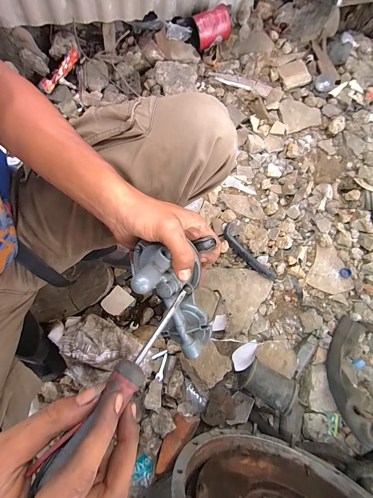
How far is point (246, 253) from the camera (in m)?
0.659
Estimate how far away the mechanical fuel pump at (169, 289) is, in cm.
23.9
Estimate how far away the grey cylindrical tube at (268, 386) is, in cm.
55.7
